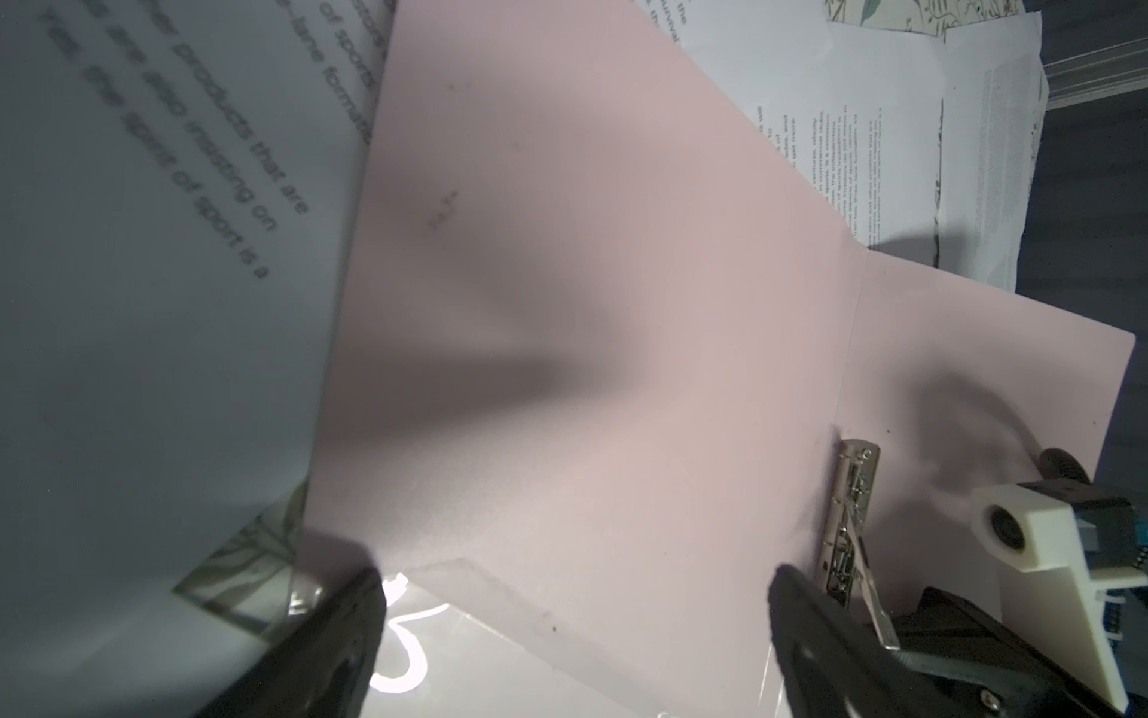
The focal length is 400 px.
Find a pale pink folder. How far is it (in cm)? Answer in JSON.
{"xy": [623, 325], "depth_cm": 12.9}
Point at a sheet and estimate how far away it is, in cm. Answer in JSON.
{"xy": [998, 85], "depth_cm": 33.8}
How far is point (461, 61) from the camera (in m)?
0.090
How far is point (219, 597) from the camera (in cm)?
7.9
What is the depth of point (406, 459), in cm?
9.5
